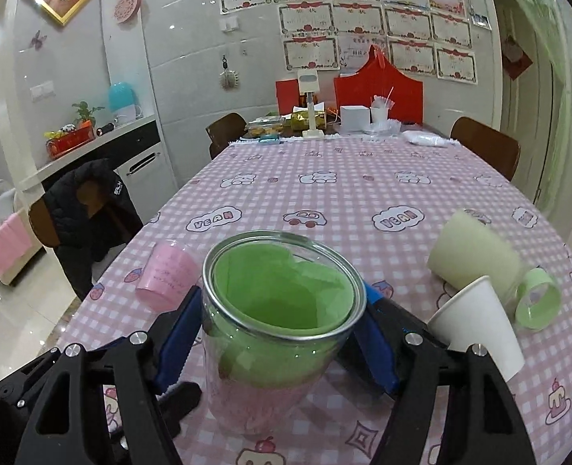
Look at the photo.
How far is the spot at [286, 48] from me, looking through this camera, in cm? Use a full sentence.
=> Seen from the camera, the spot at [286, 48] lies at a depth of 99 cm.
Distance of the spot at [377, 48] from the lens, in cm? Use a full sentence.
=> The spot at [377, 48] lies at roughly 81 cm from the camera.
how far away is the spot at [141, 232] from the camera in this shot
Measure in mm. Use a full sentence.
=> Relative to the camera, the spot at [141, 232] sits at a depth of 386 mm.
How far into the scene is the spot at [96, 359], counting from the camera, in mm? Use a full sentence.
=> From the lens, the spot at [96, 359] is about 60 mm away.
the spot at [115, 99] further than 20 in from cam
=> Yes.
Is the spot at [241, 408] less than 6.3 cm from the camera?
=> No.
